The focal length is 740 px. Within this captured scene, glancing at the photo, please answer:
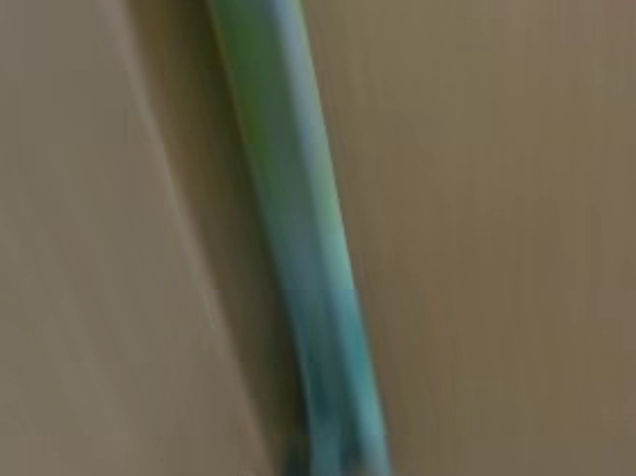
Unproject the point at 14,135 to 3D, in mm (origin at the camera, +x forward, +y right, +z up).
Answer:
(284, -117, 39)

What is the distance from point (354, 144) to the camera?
295 millimetres

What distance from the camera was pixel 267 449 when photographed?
42.2cm

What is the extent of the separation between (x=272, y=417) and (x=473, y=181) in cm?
22.6

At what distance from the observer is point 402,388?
0.364m

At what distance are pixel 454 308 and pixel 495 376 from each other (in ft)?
0.099

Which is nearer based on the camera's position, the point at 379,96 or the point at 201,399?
the point at 379,96

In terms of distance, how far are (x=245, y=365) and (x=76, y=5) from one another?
0.198m

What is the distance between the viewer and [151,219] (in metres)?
0.326

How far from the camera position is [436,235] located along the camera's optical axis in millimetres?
274

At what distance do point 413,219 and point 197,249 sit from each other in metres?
0.111

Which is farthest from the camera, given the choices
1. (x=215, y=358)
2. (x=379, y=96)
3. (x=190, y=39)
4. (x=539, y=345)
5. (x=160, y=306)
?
(x=215, y=358)

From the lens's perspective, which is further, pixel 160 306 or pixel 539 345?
pixel 160 306

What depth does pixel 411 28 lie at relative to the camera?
0.764ft

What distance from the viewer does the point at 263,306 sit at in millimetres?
378

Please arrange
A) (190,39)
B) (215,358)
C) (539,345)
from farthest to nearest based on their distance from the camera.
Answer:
1. (215,358)
2. (190,39)
3. (539,345)

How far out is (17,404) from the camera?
0.332 m

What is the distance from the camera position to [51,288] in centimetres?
31.7

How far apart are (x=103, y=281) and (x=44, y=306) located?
1.08 inches

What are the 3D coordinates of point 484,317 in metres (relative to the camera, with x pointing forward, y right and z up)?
(0.270, 0.061, -0.029)

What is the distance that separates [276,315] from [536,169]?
0.667ft

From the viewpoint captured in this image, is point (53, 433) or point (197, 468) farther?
point (197, 468)

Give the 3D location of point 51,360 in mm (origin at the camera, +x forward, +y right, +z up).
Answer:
(331, -121, -56)
